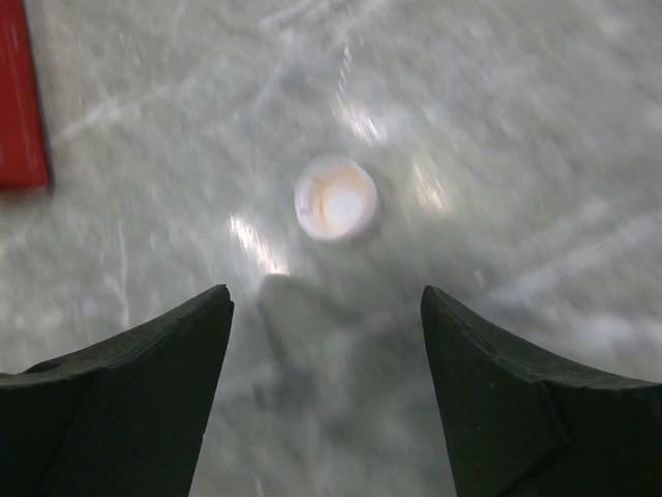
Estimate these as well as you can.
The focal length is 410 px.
What is the depth value of point <130, 212>?
(A) 9.0cm
(B) 18.0cm
(C) 4.5cm
-> B
Can you measure point <227, 253> to point <539, 41>?
(A) 14.6cm
(B) 28.7cm
-> A
how far away is point <130, 212> from point <405, 134>
(A) 6.4cm
(B) 3.3cm
(C) 12.4cm
-> C
Please report the distance between the lens and point <227, 253>.
(A) 17.2cm
(B) 25.6cm
-> A
does point <405, 134> exceed 7cm in distance from the camera
(A) Yes
(B) No
-> A
Distance from camera: which is greater, point <192, 320> or point <88, 218>?
(A) point <88, 218>
(B) point <192, 320>
-> A
Where along the depth axis is point <573, 371>, counting from the camera?
(A) 7.3cm
(B) 12.1cm
-> A
Quick one: depth of point <539, 41>?
(A) 63.3cm
(B) 14.8cm
(C) 30.6cm
-> B
